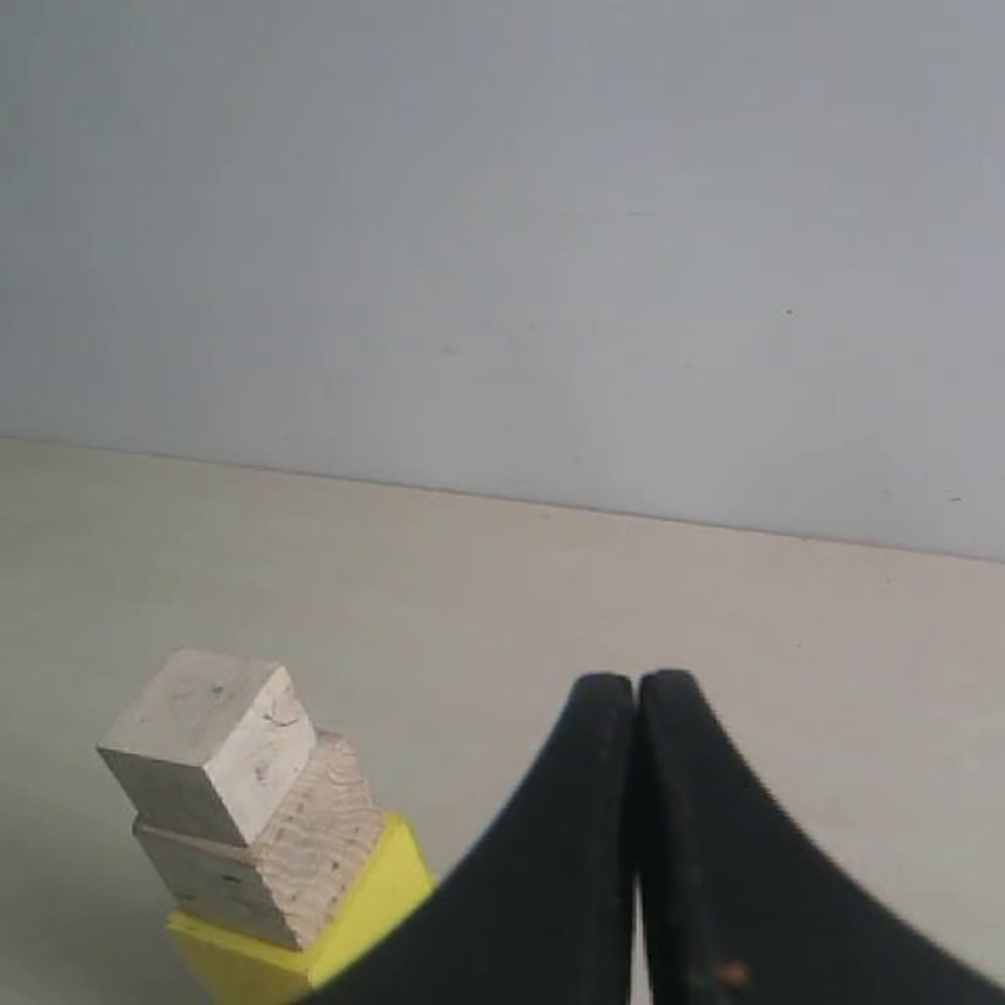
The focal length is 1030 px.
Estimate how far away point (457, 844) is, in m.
0.524
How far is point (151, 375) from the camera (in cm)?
85.5
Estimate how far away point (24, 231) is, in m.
0.805
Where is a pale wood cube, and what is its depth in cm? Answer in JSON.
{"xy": [210, 748], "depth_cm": 29.6}
